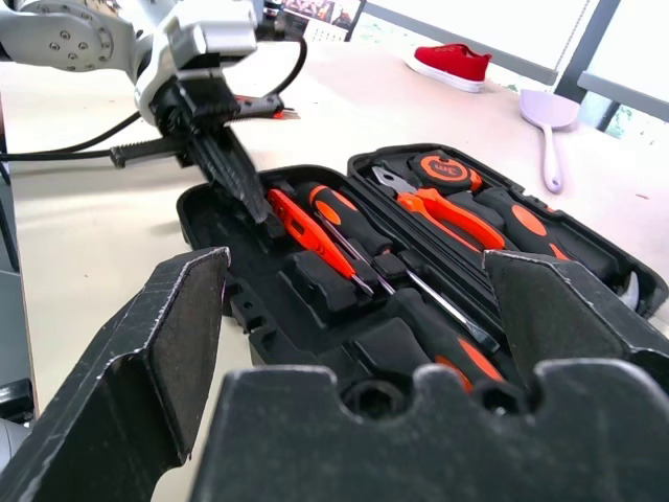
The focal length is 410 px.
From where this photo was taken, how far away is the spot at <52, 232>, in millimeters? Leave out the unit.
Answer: 270
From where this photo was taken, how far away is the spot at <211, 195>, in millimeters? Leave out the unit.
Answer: 292
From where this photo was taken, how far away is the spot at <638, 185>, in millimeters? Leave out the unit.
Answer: 486
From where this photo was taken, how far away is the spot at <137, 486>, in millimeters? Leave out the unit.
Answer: 60
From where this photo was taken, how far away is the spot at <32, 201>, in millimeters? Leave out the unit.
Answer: 291
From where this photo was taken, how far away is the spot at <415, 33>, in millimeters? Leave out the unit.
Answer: 959
